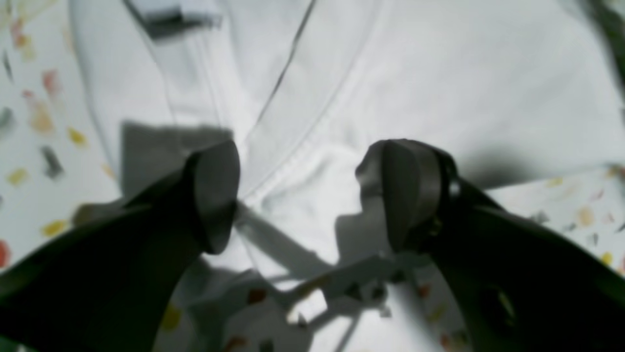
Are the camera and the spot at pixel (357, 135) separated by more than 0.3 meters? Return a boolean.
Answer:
false
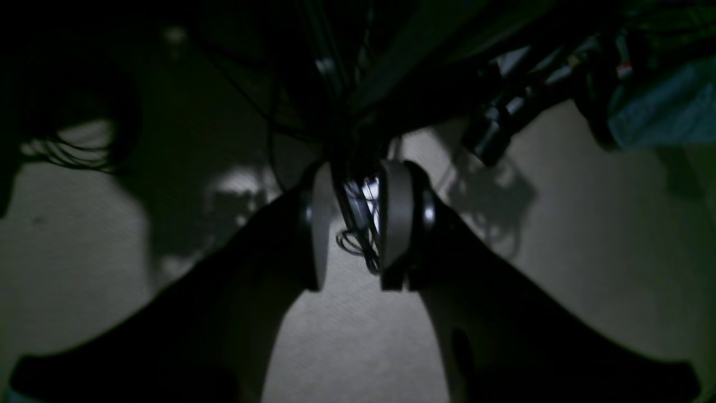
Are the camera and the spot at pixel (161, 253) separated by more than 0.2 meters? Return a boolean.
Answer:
true
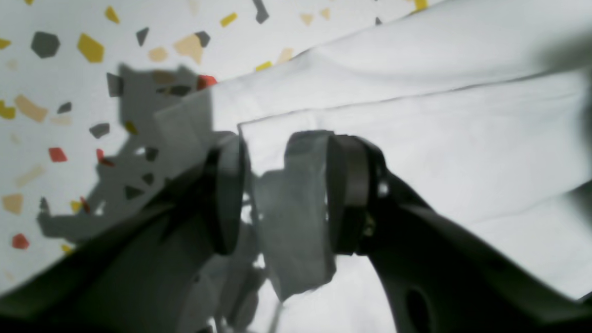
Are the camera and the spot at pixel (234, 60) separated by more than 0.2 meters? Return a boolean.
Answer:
false
